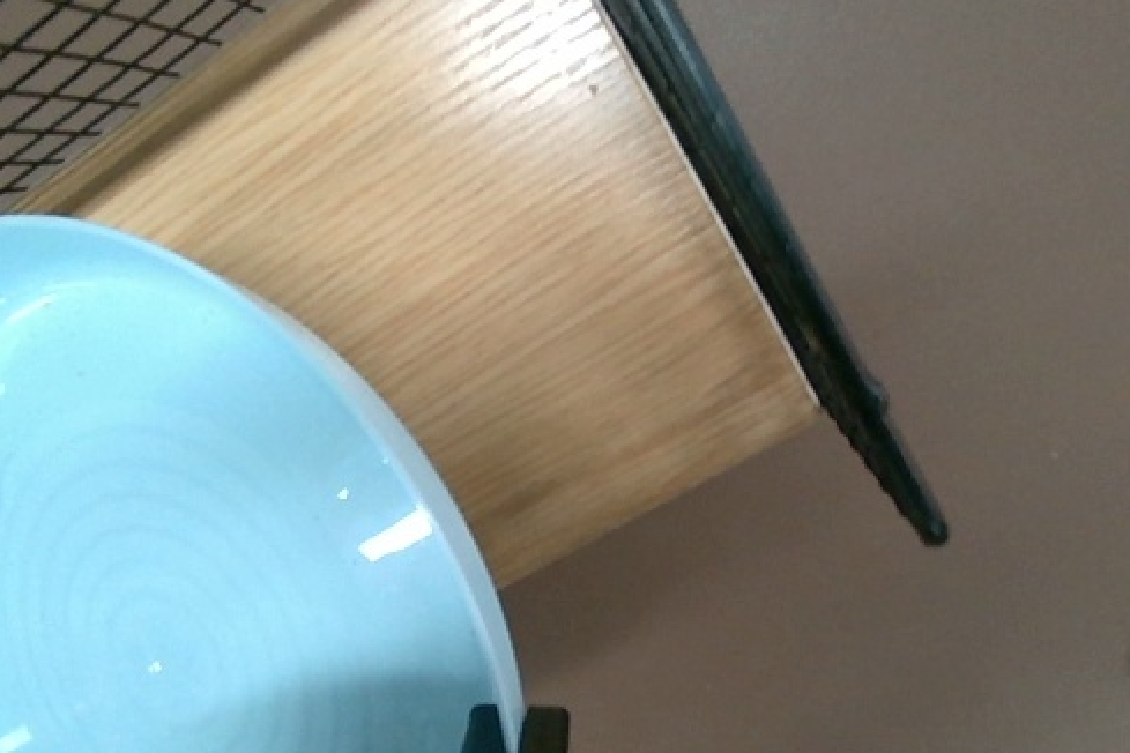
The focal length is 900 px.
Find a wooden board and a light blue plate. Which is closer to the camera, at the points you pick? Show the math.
Wooden board: pixel (430, 158), depth ≈ 21.4 cm
Light blue plate: pixel (169, 604), depth ≈ 17.7 cm
Comparison: 17.7 < 21.4
Closer: light blue plate
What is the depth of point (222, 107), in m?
0.214
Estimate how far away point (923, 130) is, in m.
0.354
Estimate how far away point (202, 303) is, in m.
0.153
